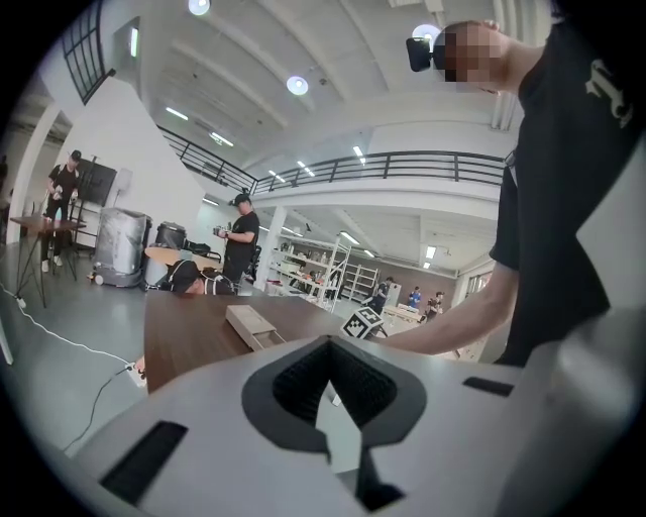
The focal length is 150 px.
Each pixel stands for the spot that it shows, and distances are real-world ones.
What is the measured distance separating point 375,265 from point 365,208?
4.811 m

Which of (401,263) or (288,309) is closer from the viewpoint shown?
(288,309)

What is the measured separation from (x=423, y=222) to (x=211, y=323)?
3073 millimetres

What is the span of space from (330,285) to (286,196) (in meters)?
2.477

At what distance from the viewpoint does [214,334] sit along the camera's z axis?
0.484 metres

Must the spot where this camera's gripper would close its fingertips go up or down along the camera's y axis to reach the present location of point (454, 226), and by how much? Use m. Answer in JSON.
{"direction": "up", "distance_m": 0.724}

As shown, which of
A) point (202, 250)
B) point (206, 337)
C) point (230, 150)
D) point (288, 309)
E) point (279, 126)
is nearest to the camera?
point (206, 337)

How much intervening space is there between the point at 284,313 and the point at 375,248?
18.139ft

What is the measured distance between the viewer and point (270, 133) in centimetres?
490.2

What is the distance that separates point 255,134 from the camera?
16.359 ft

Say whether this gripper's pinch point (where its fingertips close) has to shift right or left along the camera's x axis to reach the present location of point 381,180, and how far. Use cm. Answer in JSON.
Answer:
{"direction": "right", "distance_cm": 92.5}

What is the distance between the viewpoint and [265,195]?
413.5cm

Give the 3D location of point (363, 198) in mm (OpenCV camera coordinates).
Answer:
(661, -1073, 2523)

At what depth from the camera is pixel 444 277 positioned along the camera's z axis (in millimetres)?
5591

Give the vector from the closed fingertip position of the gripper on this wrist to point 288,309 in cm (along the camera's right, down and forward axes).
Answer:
(-28.3, 31.0, 94.6)

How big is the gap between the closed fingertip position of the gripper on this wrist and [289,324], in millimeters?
808

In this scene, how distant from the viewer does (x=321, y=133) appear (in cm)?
398.4

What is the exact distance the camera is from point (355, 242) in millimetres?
5056

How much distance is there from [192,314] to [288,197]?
11.908ft

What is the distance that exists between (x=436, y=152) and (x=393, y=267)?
537.2 cm

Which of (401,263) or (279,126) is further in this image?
(401,263)

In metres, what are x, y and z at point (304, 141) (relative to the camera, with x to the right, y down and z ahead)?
(-0.735, -3.970, 4.359)

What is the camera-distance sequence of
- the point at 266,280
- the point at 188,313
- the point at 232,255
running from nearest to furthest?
the point at 188,313 → the point at 232,255 → the point at 266,280

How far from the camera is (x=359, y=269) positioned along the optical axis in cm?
655.1

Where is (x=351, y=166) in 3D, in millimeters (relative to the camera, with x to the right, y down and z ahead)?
(584, -2135, 3134)

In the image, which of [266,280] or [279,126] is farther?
[279,126]

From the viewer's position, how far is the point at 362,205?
254.2 cm
